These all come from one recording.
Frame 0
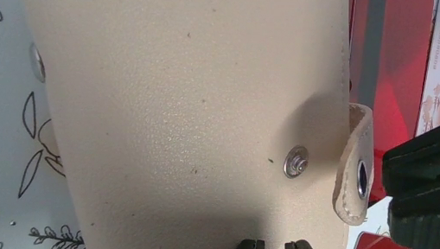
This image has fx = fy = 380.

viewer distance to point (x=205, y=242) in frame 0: 8.4 cm
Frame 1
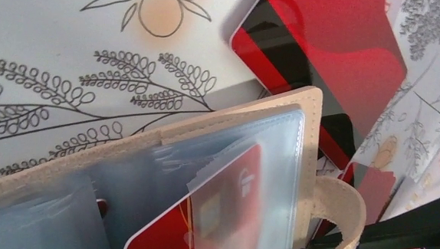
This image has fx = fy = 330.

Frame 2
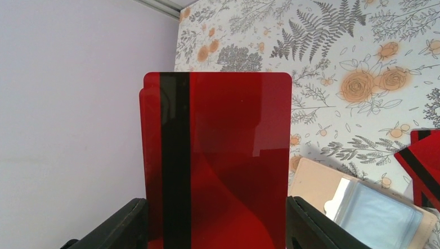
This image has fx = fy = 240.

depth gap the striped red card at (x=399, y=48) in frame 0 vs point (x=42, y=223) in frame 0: 5.9 cm
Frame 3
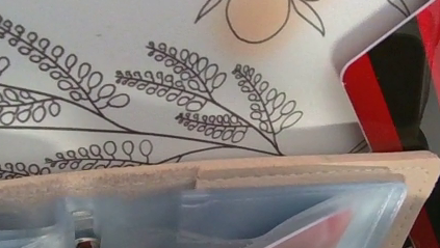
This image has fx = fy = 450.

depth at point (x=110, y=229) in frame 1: 8.1 cm
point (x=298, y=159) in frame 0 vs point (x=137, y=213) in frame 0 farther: point (x=298, y=159) in frame 0
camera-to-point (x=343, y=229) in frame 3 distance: 9.5 cm
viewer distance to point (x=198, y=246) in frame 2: 8.9 cm
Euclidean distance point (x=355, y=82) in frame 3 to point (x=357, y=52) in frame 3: 0.6 cm
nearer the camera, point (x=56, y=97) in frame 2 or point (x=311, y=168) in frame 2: point (x=311, y=168) in frame 2
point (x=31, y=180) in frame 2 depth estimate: 50.2 cm
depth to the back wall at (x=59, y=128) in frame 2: 53.2 cm
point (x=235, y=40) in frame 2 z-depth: 51.5 cm
